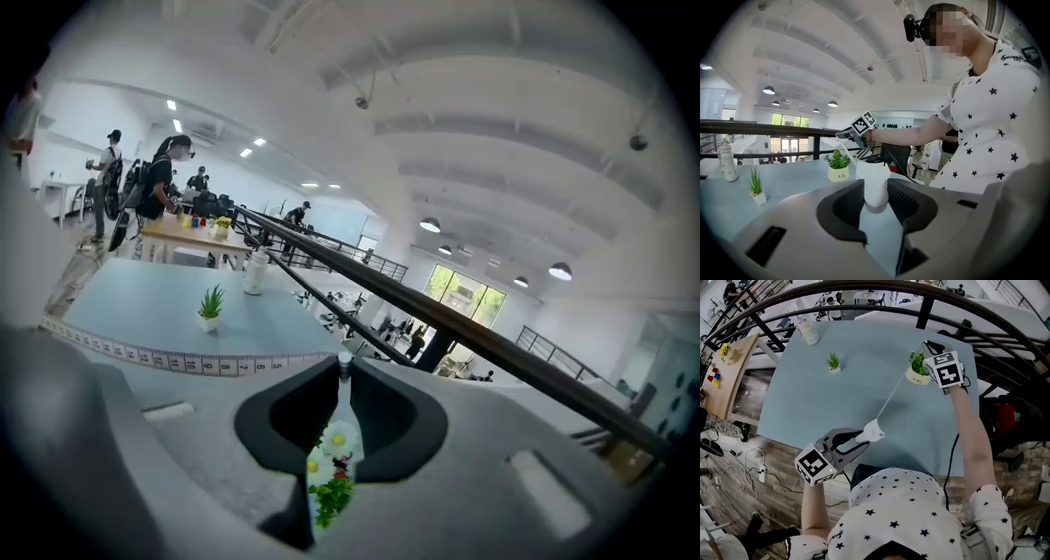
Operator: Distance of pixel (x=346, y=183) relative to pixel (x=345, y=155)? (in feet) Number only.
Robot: 1.9
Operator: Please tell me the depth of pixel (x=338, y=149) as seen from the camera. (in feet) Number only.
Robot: 9.2
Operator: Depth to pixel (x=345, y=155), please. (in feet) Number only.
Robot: 9.7
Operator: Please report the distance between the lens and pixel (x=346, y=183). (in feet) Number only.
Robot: 10.9
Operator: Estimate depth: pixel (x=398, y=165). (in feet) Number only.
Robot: 12.3
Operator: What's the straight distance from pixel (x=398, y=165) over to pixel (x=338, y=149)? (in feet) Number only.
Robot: 6.0
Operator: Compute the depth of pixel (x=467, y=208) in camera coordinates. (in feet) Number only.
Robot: 12.2
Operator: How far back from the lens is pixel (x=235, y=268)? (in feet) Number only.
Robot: 3.9
